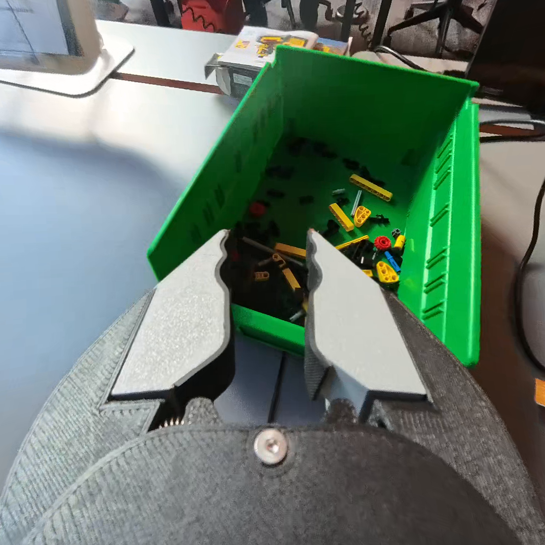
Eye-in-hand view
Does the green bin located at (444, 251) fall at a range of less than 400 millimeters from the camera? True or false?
True

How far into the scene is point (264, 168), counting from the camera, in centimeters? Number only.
33.8

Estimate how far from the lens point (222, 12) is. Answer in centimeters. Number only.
153.8

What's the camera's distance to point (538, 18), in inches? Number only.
13.4

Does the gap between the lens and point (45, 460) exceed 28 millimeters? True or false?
True

